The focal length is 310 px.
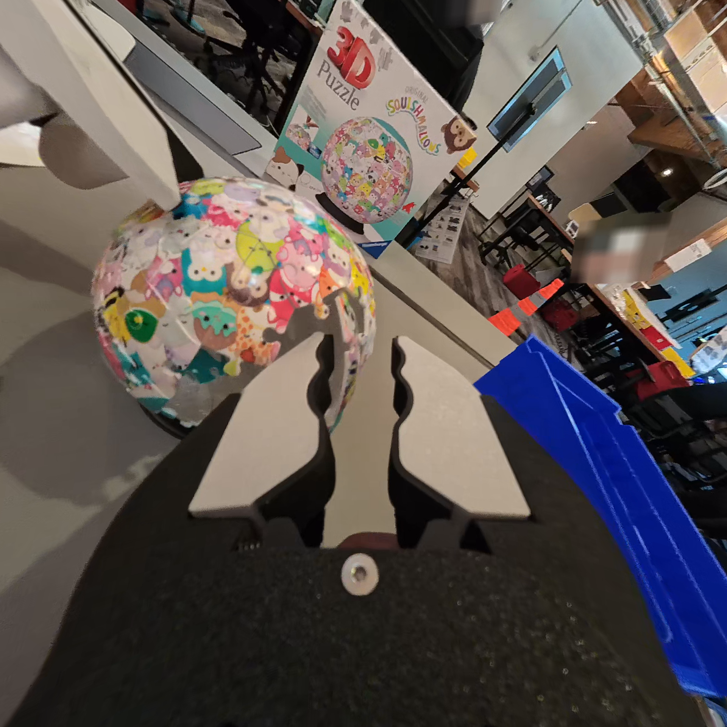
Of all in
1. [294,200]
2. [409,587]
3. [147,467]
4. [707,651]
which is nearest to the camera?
[409,587]

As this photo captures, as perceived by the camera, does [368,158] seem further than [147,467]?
Yes

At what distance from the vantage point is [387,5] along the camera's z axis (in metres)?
1.112

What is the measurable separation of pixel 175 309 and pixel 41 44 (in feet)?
0.213

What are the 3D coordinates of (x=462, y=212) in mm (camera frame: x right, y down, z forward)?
(675, -1031, 2088)

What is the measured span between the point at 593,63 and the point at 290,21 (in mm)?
5555

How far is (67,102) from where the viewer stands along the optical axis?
7.6 centimetres

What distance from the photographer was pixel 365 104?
1.135 feet

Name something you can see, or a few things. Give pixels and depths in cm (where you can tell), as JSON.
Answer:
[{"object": "dark stand", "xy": [165, 423]}, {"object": "puzzle box", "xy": [365, 138], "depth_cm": 36.8}]

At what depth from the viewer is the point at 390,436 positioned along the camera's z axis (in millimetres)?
276

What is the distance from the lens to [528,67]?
475.3 cm

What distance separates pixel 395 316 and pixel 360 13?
30.5 cm

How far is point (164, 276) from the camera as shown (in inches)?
3.99

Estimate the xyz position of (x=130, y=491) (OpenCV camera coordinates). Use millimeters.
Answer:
(-113, 62, 148)

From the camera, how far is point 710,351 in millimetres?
2960

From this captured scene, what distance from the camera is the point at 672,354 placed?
2739 millimetres

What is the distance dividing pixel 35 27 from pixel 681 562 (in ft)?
1.797

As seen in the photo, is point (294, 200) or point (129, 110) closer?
point (129, 110)
